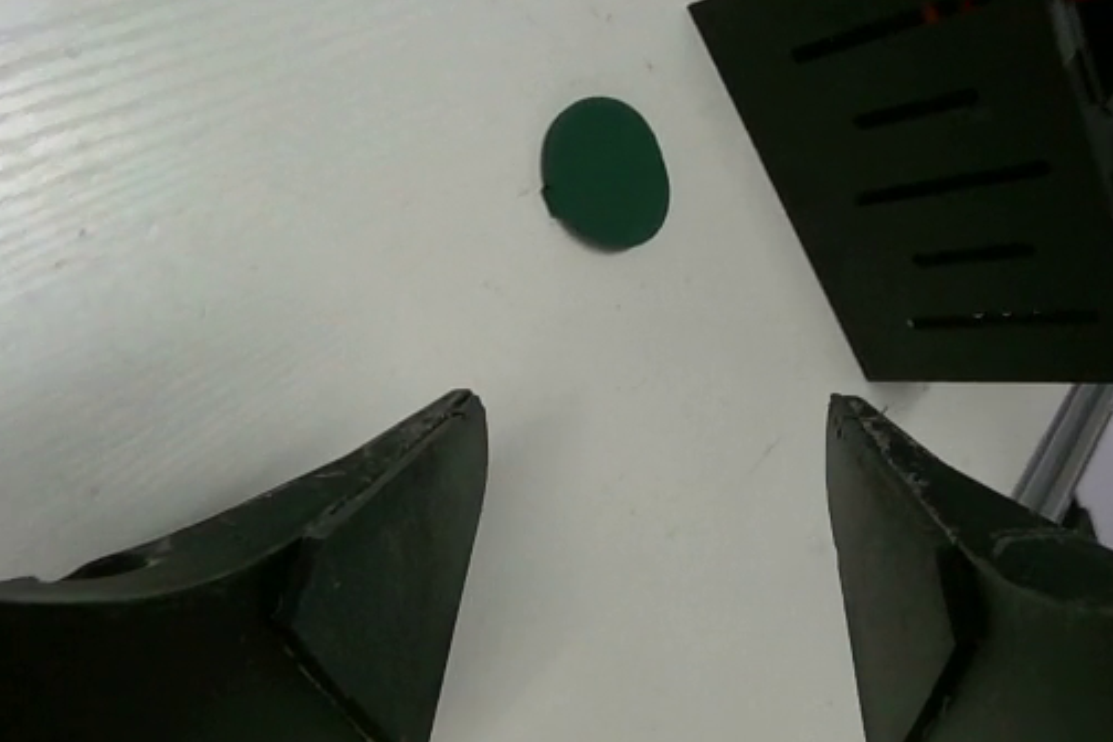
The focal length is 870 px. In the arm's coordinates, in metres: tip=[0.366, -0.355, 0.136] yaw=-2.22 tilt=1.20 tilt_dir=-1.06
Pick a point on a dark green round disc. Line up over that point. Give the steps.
Dark green round disc: pixel (603, 164)
Going straight down, the gripper lands at: (345, 420)
Error right in the picture: about 0.081 m
Error up in the picture: about 0.088 m
Picture right, in the arm's axes = (cos(yaw), sin(yaw)) = (cos(-2.22), sin(-2.22)) = (-0.605, -0.797)
Picture up, in the arm's axes = (-sin(yaw), cos(yaw)) = (0.797, -0.605)
Move = error right * picture right + error up * picture up = 0.081 * (-0.605, -0.797) + 0.088 * (0.797, -0.605) = (0.021, -0.118) m
Target = tip + move = (0.366, -0.355) + (0.021, -0.118) = (0.387, -0.473) m
Distance to move = sqrt(0.021^2 + (-0.118)^2) = 0.120 m
Lined up to begin with (within 0.02 m)? 0.120 >= 0.02, so no
